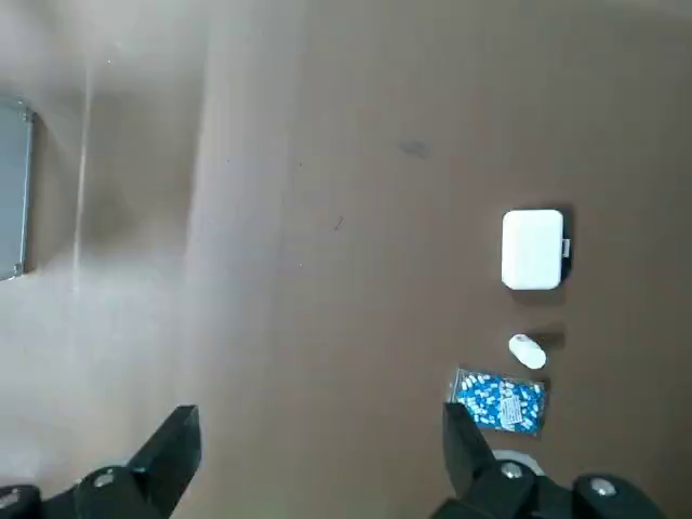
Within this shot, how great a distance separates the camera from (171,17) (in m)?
0.564

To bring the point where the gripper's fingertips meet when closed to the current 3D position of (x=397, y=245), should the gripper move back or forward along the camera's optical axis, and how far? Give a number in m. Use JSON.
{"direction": "forward", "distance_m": 0.444}

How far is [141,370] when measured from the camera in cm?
63.7

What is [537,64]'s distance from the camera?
56.0cm

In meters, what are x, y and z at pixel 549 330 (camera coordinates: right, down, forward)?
(0.296, 0.101, 0.610)

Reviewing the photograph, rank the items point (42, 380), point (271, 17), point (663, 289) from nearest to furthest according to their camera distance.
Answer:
1. point (271, 17)
2. point (663, 289)
3. point (42, 380)

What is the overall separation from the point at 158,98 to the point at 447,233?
1.463 feet

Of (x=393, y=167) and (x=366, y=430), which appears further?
(x=366, y=430)

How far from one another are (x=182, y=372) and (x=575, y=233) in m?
0.614

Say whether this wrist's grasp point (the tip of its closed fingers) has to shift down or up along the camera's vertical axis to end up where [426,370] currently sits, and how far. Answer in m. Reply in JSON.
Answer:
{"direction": "down", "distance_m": 0.108}

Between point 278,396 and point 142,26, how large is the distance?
55.9 cm

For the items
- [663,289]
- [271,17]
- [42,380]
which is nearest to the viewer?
[271,17]

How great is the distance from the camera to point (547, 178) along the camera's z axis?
0.580 meters

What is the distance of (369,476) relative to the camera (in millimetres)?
650

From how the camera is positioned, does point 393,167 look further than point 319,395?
No

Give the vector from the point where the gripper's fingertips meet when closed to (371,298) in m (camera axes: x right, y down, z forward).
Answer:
(0.043, 0.000, 0.456)

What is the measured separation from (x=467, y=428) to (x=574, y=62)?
605 mm

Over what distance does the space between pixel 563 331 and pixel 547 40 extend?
405 millimetres

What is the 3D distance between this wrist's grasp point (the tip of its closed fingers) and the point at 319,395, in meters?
0.502

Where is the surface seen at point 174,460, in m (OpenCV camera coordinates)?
(-0.050, 0.057, 0.119)

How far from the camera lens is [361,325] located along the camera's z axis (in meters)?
0.618

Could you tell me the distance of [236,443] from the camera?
64.9 centimetres

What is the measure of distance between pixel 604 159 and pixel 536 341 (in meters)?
0.273

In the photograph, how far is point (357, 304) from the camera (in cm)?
61.3

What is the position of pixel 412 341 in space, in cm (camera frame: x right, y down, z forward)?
(9.6, 11.8, 61.8)

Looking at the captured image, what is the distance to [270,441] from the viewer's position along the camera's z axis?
0.647 metres

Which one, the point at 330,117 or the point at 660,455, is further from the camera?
the point at 660,455
